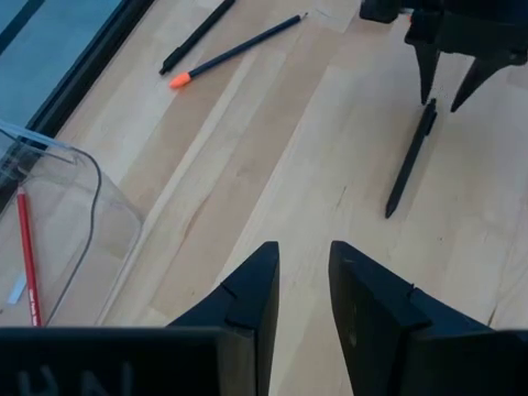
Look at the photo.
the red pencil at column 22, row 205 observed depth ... 368 mm.
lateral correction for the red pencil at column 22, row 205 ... Left.
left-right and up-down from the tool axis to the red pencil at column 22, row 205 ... 270 mm to the left, 74 mm down.
